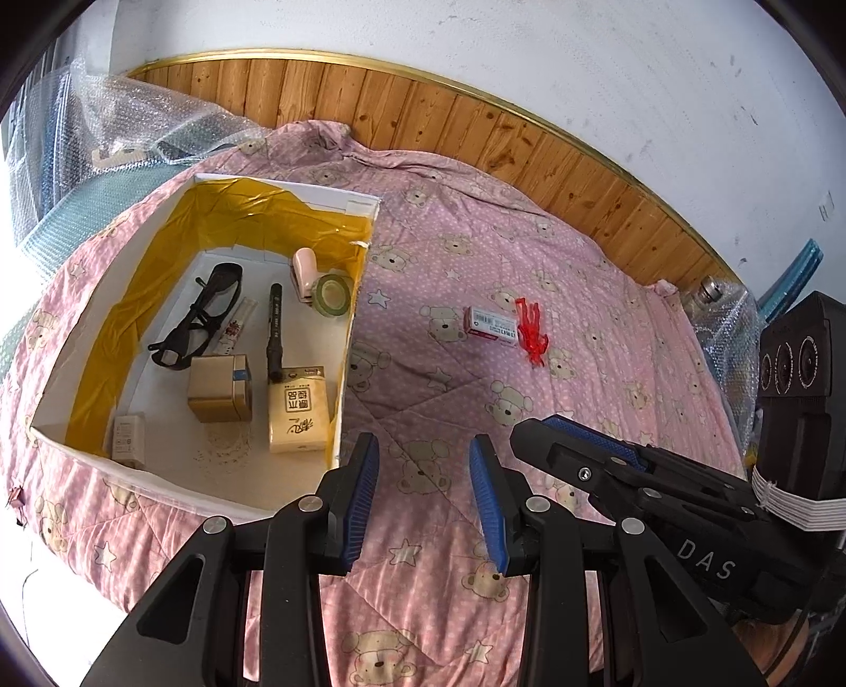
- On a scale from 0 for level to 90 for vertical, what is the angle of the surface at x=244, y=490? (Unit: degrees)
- 0°
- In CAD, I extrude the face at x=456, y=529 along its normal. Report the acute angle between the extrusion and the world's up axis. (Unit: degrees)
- 0°
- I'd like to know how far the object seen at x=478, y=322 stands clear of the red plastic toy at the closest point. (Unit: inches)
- 0.4 in
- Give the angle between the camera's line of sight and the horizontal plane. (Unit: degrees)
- 50°
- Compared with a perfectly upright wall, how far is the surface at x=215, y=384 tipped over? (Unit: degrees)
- 88°
